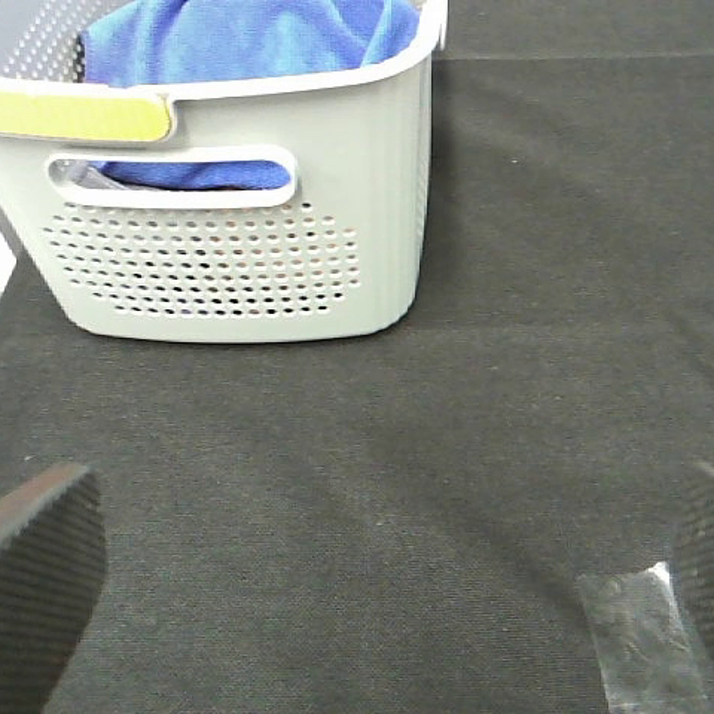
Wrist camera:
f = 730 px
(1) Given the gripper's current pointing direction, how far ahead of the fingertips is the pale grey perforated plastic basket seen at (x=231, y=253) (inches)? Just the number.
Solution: 11.9
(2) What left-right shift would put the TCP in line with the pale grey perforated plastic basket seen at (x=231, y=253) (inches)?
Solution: left: 3.4
